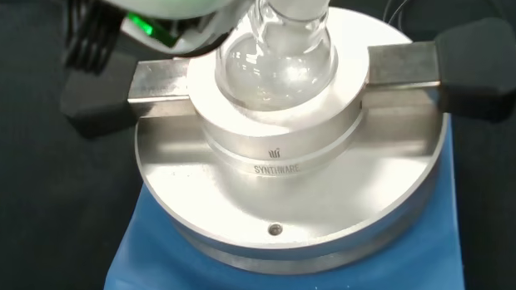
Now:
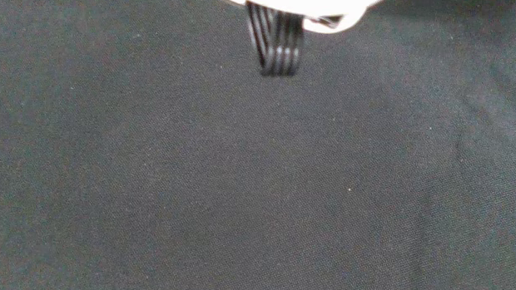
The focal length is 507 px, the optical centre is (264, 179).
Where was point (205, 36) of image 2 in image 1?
out of view
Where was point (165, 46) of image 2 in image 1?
out of view
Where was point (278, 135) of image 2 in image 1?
out of view
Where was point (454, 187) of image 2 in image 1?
out of view
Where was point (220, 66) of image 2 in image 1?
out of view
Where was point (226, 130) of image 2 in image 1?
out of view
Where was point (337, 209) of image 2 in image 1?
out of view
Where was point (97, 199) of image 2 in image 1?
out of view
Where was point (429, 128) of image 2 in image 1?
out of view
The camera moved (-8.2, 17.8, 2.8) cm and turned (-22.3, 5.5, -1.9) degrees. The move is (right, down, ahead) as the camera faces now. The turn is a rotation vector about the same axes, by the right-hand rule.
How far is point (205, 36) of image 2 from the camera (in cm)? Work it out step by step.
Same point in image 1: out of view, so can't triangulate
Depth by eye ≈ 22.9 cm
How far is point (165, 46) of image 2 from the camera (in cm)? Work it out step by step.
Same point in image 1: out of view, so can't triangulate
Depth by eye ≈ 22.8 cm
